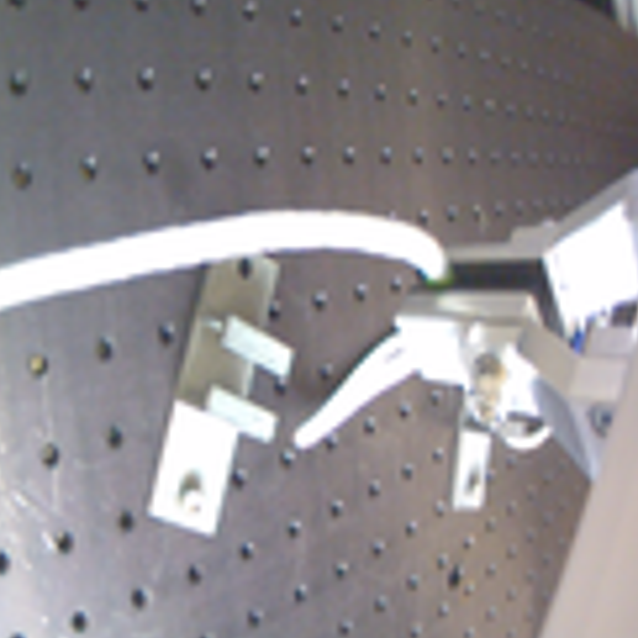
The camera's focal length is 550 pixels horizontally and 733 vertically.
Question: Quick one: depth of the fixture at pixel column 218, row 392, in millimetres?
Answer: Somewhere near 187 mm.

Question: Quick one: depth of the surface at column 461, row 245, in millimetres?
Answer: Somewhere near 313 mm.

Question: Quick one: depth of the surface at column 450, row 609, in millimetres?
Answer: Somewhere near 314 mm.

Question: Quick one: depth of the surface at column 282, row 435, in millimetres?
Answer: Somewhere near 238 mm.

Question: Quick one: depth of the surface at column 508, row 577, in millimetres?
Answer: Somewhere near 354 mm.

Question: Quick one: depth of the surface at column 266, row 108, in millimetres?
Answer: Somewhere near 231 mm.

